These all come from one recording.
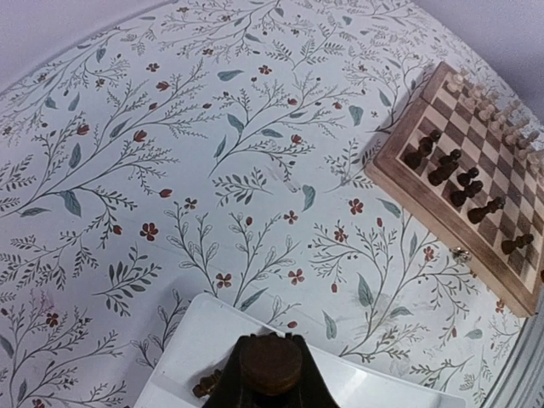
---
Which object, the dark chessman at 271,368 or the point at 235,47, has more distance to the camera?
point at 235,47
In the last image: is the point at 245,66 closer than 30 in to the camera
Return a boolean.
True
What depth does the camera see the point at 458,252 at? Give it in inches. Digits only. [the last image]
10.5
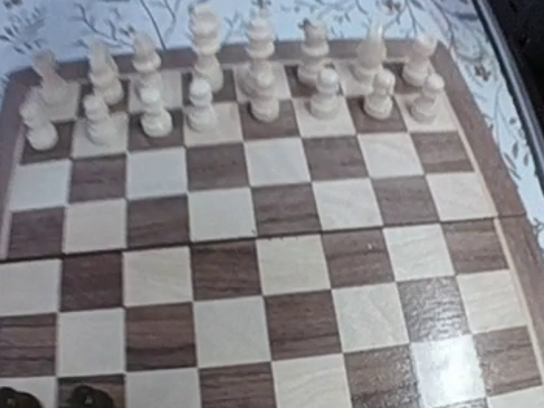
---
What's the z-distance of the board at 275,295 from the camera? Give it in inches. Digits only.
9.0
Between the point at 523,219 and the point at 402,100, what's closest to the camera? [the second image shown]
point at 523,219
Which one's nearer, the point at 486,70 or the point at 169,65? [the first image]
point at 169,65
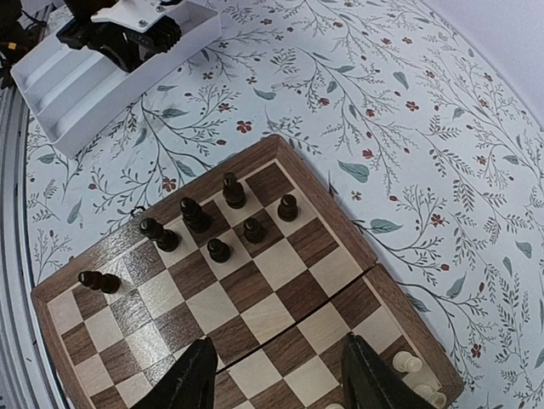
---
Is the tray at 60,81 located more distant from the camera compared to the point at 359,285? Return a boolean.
True
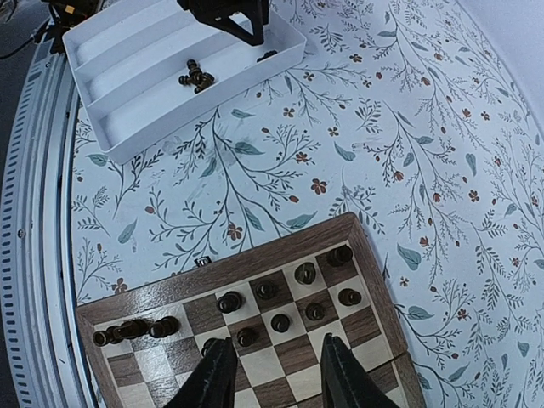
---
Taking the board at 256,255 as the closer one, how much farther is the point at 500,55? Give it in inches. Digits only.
5.6
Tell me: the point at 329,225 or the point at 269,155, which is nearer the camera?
point at 329,225
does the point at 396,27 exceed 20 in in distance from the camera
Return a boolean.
False
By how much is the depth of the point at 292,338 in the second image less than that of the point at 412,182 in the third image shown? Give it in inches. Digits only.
2.0
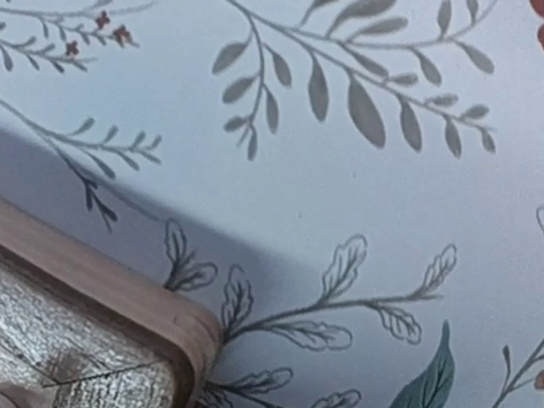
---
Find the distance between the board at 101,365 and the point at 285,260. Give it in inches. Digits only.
1.7
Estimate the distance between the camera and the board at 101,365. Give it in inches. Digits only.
2.9
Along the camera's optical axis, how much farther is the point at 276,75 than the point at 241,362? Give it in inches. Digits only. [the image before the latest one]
4.5
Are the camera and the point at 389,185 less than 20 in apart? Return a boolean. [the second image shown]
True
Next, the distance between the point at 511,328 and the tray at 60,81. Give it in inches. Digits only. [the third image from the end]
25.9
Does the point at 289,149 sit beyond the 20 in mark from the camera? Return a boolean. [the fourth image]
False
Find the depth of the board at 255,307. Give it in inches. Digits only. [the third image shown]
8.0
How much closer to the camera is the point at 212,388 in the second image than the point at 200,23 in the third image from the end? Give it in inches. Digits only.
6.1
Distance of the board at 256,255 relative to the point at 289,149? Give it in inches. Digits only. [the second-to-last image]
4.7
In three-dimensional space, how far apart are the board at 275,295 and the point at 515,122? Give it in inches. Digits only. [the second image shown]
8.6
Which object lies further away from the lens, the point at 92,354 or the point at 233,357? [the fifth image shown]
point at 233,357
